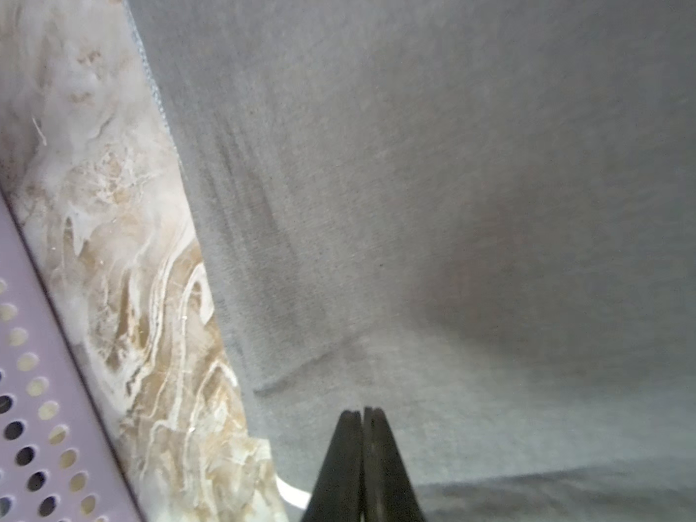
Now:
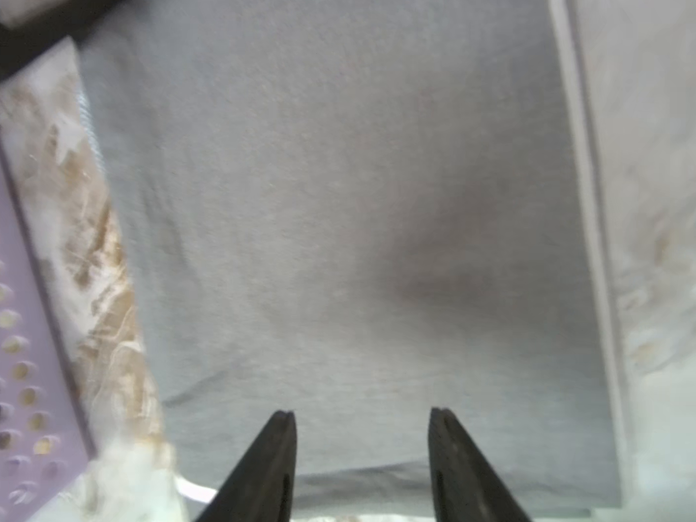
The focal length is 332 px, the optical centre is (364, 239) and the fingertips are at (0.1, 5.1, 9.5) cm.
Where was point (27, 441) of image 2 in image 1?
out of view
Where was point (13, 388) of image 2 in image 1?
[63, 477]
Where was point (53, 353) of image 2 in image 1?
[98, 432]
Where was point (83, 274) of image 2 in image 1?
[114, 357]
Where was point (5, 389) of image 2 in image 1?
[55, 480]
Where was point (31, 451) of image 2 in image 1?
out of view
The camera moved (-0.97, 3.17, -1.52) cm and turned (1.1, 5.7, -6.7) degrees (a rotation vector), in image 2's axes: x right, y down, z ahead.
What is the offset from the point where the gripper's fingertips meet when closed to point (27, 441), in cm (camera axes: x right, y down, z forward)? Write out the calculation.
Match in image 1: out of view, so can't triangulate
Depth by eye: about 18.9 cm
Right of the camera: about -19.3 cm
Down from the camera: about 10.8 cm
From the fingertips = (right, down, depth) - fingertips = (-19.3, 10.8, 18.9) - (0.1, 5.1, 9.5) = (-19.4, 5.7, 9.4) cm
If I closed now, would that point be between the fingertips? no
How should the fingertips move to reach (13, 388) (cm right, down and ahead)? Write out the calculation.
Match in image 1: (63, 477)
Lens distortion: small, but non-square pixels can throw off triangulation
Depth by eye: about 18.2 cm
Right of the camera: about -19.4 cm
Down from the camera: about 7.7 cm
From the fingertips = (right, down, depth) - fingertips = (-19.4, 7.7, 18.2) - (0.1, 5.1, 9.5) = (-19.5, 2.6, 8.7) cm
If I closed now, would that point be between the fingertips? no
